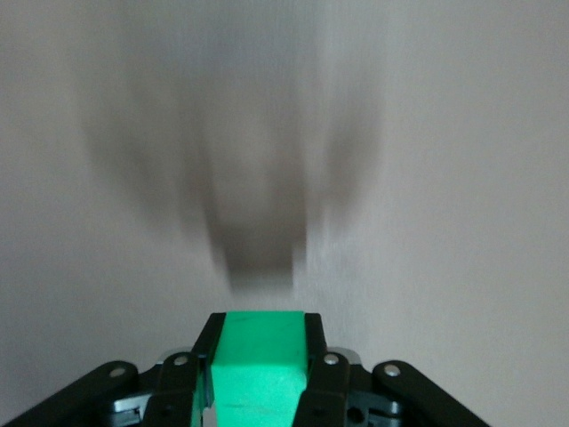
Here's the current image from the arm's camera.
* **Distance (the spot at pixel (188, 319), the green cube at (260, 355)):** 3.9 inches
* **the spot at pixel (242, 395) camera distance:** 4.8 inches
* **more remote of the green cube at (260, 355) and the spot at pixel (26, 135):** the spot at pixel (26, 135)
